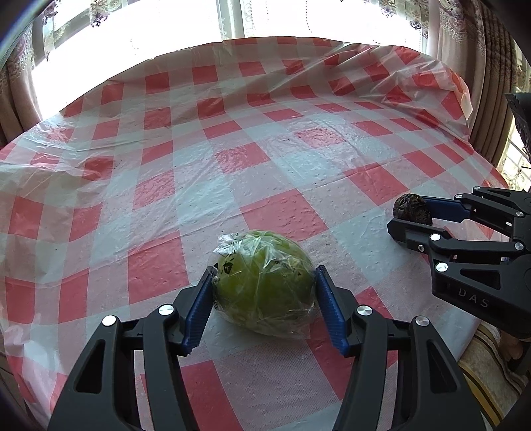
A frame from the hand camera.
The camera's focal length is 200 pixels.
**Question:** What width must the gripper clear to close on the plastic-wrapped green fruit at (264, 281) in metres? No need to be exact.
**Answer:** 0.05m.

